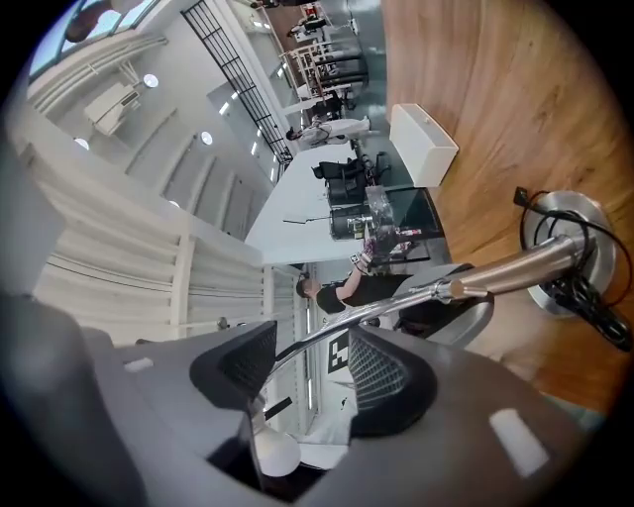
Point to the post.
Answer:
(505,269)

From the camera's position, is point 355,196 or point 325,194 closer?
point 355,196

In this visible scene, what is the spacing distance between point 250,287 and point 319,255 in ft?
4.853

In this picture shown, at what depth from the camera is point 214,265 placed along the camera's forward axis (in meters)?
1.966

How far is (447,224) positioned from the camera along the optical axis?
343 mm

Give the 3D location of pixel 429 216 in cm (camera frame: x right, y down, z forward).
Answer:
(92.6, -27.6, 102.7)

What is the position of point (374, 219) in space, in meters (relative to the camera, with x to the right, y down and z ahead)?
(0.444, -0.231, 1.057)

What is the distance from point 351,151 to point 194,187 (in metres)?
5.807

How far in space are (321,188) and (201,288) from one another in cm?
325.1

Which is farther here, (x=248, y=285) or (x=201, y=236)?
(x=248, y=285)

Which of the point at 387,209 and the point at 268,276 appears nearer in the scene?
the point at 387,209

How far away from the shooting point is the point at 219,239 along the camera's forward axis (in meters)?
1.840

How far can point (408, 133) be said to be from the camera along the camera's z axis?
0.316 m

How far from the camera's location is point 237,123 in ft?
16.141

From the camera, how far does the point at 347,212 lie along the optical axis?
9.187ft

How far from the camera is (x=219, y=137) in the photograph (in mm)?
4751

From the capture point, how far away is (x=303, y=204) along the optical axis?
11.498 feet

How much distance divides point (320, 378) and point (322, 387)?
0.336 m
